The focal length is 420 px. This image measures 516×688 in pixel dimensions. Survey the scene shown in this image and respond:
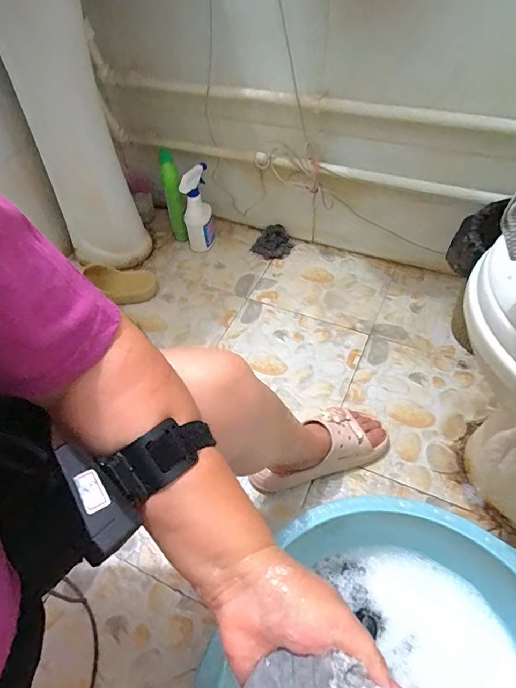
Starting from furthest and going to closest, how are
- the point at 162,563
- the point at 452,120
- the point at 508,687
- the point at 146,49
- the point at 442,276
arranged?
the point at 442,276
the point at 146,49
the point at 452,120
the point at 162,563
the point at 508,687

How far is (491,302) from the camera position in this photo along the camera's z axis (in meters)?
0.430

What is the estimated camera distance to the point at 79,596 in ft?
2.071

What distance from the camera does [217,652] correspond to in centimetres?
44.8

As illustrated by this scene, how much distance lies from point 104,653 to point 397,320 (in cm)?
82.0

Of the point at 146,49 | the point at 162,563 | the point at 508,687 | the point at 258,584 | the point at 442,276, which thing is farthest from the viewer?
the point at 442,276

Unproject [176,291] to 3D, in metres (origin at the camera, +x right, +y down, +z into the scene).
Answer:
(-0.206, -0.134, 1.059)

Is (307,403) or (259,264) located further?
(259,264)

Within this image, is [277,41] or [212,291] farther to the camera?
[212,291]

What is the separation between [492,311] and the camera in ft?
1.394

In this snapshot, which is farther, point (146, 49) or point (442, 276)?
point (442, 276)

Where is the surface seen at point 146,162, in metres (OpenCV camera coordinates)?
(-0.314, -0.512, 1.179)

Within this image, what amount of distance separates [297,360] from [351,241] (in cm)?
38.9

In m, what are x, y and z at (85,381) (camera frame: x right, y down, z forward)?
(-0.116, 0.025, 0.281)

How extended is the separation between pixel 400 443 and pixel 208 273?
24.80 inches

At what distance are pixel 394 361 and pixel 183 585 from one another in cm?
58.1

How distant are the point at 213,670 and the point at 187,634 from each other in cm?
19.4

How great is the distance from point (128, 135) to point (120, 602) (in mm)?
1092

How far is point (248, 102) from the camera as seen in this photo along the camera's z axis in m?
0.946

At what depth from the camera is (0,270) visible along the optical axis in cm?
21.7

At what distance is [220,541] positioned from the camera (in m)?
0.265

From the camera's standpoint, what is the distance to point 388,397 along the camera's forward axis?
83.0 cm

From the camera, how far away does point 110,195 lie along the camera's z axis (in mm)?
973
